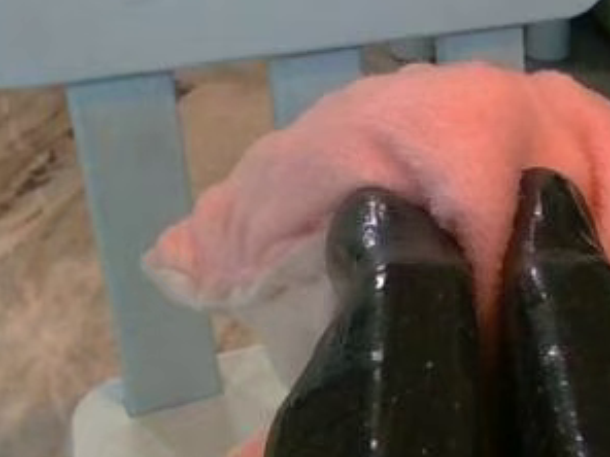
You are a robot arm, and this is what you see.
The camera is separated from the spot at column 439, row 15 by 0.407 metres.
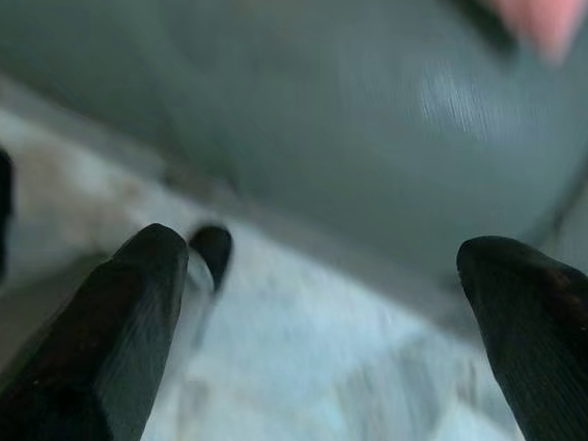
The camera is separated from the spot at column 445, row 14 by 0.175 metres.
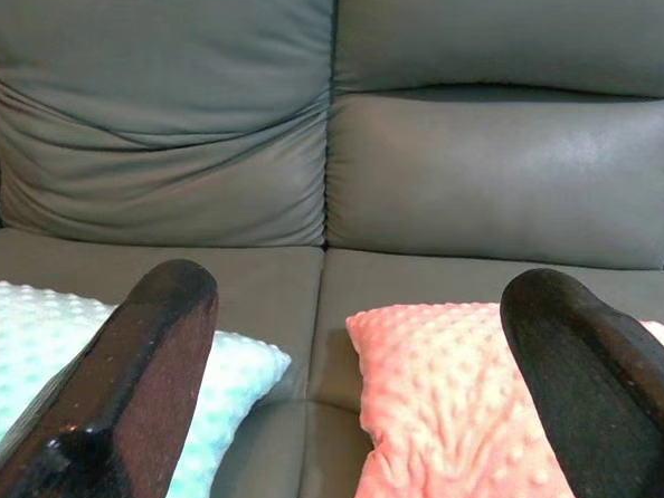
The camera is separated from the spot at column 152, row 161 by 0.647 metres.
